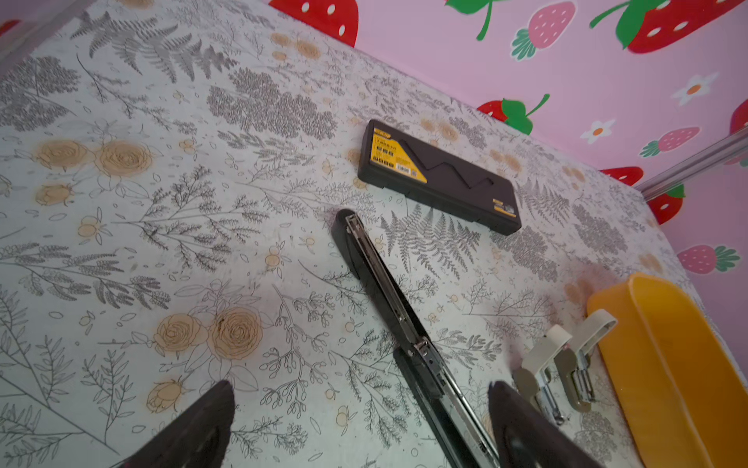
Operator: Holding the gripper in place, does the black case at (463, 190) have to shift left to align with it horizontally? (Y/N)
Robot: Y
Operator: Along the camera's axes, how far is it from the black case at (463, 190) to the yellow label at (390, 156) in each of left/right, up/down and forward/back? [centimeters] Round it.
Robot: left: 11 cm, up: 3 cm, back: 3 cm
